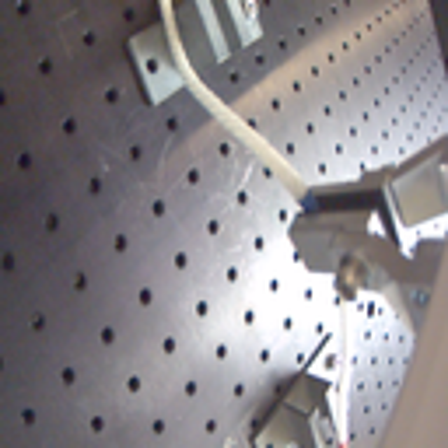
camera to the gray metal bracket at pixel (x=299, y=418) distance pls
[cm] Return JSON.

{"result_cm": 22.2}

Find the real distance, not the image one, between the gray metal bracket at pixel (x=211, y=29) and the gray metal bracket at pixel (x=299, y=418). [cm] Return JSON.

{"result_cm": 18.1}

